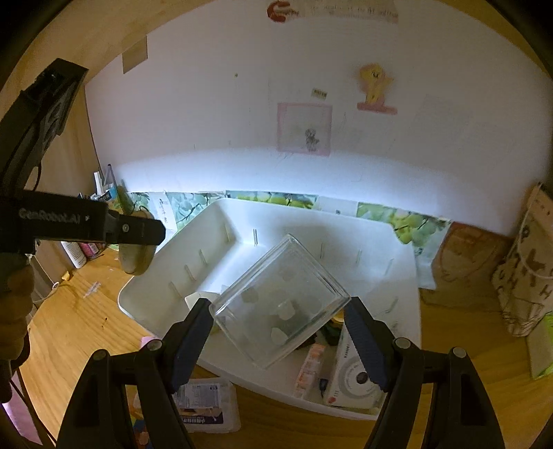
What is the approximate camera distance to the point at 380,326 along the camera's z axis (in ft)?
0.269

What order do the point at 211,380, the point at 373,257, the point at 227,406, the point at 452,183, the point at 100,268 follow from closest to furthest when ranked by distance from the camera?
1. the point at 227,406
2. the point at 211,380
3. the point at 452,183
4. the point at 373,257
5. the point at 100,268

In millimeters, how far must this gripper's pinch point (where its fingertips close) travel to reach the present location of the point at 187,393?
149

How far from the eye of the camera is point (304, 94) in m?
0.219

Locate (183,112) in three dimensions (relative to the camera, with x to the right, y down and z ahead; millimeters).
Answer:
(-159, -216, 272)

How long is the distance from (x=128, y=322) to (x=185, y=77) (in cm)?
39.7

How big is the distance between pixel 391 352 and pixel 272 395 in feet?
0.441

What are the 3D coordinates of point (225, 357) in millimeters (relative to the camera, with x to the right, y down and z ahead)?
(-65, 136, 223)

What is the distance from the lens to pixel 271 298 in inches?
4.39

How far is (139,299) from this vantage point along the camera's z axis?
0.221 m

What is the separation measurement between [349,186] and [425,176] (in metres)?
0.114

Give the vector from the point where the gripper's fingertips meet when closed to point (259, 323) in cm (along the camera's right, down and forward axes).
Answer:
(-1.2, 0.6, -2.1)

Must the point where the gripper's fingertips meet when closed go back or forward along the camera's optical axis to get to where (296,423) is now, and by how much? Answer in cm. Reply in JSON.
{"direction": "forward", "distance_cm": 3.1}

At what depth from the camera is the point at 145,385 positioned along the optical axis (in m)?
0.048

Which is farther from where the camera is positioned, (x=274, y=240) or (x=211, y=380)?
(x=274, y=240)

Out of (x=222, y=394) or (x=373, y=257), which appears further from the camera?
(x=373, y=257)

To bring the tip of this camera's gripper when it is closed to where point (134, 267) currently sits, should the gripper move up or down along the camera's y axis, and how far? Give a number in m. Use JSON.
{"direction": "up", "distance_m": 0.020}

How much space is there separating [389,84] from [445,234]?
23.5cm

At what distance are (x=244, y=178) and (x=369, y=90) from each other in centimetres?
22.6

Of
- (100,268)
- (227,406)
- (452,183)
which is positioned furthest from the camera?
(100,268)

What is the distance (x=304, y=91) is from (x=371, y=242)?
22.9cm

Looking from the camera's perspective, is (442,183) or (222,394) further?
(442,183)

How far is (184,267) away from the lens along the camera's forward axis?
0.985 feet

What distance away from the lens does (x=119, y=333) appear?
24.1 centimetres

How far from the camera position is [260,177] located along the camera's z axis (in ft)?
1.026

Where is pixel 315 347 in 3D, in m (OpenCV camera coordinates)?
(0.036, 0.107, 0.200)

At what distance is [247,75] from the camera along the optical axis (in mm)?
217
